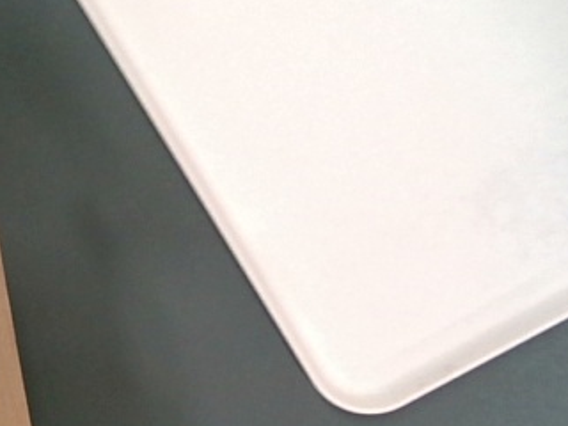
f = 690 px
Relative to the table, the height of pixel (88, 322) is 0.0cm.
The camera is 38.4cm above the table.
